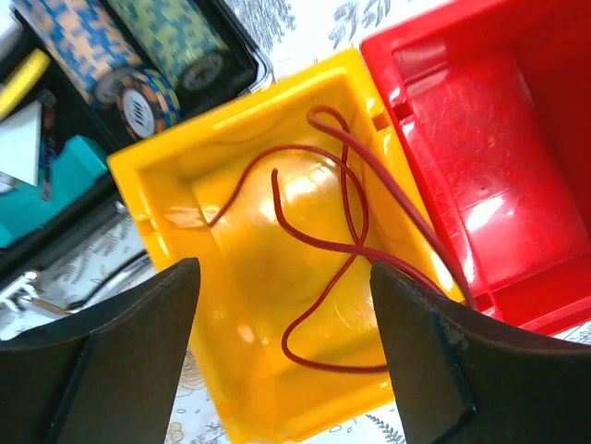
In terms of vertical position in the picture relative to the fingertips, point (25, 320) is further down.
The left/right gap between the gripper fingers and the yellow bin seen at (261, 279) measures 1.6cm to the left.
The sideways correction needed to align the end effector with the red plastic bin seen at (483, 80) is 12.3cm to the right.
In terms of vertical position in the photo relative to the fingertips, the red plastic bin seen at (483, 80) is further up.
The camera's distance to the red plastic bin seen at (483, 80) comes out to 22.5cm.
